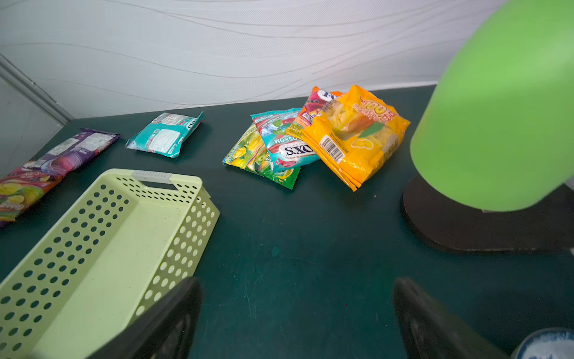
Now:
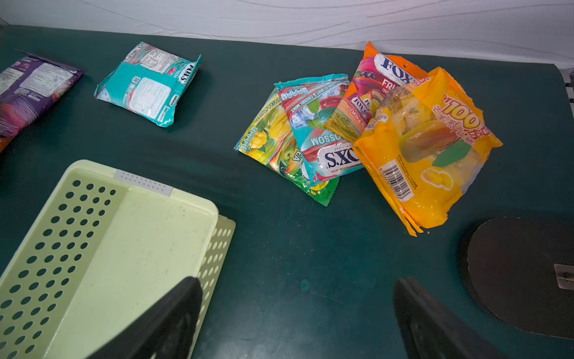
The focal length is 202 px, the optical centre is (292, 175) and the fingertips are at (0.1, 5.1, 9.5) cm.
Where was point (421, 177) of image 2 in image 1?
[350, 146]
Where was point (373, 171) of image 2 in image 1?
[317, 149]
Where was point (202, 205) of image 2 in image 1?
[190, 180]
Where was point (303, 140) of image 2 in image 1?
[269, 141]
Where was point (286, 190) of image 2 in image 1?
[261, 185]
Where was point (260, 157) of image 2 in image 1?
[240, 163]
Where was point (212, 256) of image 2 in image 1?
[196, 223]
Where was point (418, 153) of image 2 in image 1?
[349, 134]
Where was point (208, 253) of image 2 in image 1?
[192, 216]
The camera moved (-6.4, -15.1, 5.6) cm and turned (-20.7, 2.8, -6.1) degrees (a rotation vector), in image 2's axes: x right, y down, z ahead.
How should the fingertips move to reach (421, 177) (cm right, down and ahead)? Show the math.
In image 1: (350, 146)
Lens distortion: small
With the camera's turn undone = (350, 146) rotated by (20.7, -2.8, 6.1) degrees = (353, 72)
Parallax in y = 72 - 177 = -105 px
Pixels from centre = 72 - 175 = -103 px
Depth = (focal length * move down - pixels from centre * move ahead) / parallax = (202 * (-15.1) - (-103) * 5.6) / (-105) = (-3050.2 - (-576.8)) / (-105) = -2473.4 / (-105) = 23.6 cm
Right of the camera = (x - centre x) * depth / focal length = (421 - 292) * 23.6 / 202 = 15.1 cm
Down from the camera = (y - centre y) * depth / focal length = (177 - 175) * 23.6 / 202 = 0.2 cm
From the fingertips = (right, down, depth) - fingertips = (15.1, 0.2, 23.6) - (0.1, 5.1, 9.5) = (15.0, -4.9, 14.1) cm
Between the fingers? no
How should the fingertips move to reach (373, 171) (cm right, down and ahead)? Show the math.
In image 1: (317, 149)
Lens distortion: small
With the camera's turn undone = (317, 149) rotated by (20.7, -2.8, 6.1) degrees = (316, 71)
Parallax in y = 71 - 171 = -100 px
Pixels from centre = 71 - 175 = -104 px
Depth = (focal length * move down - pixels from centre * move ahead) / parallax = (202 * (-15.1) - (-104) * 5.6) / (-100) = (-3050.2 - (-582.4)) / (-100) = -2467.8 / (-100) = 24.7 cm
Right of the camera = (x - centre x) * depth / focal length = (373 - 292) * 24.7 / 202 = 9.9 cm
Down from the camera = (y - centre y) * depth / focal length = (171 - 175) * 24.7 / 202 = -0.5 cm
From the fingertips = (right, down, depth) - fingertips = (9.9, -0.5, 24.7) - (0.1, 5.1, 9.5) = (9.8, -5.6, 15.2) cm
Between the fingers? no
